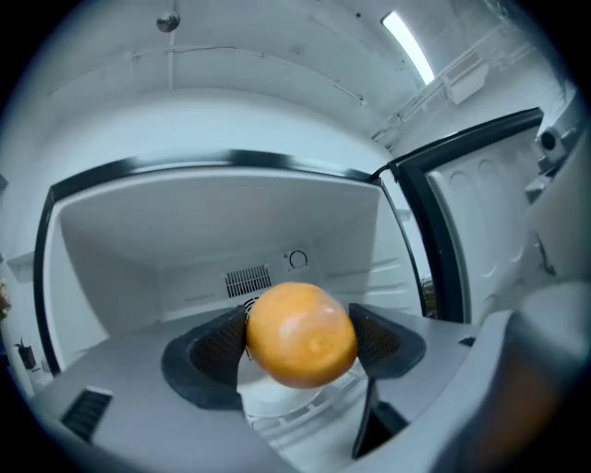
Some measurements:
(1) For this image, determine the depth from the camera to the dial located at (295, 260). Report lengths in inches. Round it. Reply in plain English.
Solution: The dial located at (295, 260) lies at roughly 13 inches from the camera.
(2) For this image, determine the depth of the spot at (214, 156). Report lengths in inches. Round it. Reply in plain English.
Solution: The spot at (214, 156) lies at roughly 3 inches from the camera.
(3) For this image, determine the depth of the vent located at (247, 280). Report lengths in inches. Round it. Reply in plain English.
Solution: The vent located at (247, 280) lies at roughly 10 inches from the camera.
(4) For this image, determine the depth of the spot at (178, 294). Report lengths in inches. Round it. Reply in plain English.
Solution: The spot at (178, 294) lies at roughly 8 inches from the camera.
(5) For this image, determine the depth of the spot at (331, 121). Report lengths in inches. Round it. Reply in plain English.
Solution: The spot at (331, 121) lies at roughly 63 inches from the camera.
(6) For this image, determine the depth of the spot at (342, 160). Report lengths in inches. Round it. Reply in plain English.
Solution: The spot at (342, 160) lies at roughly 51 inches from the camera.
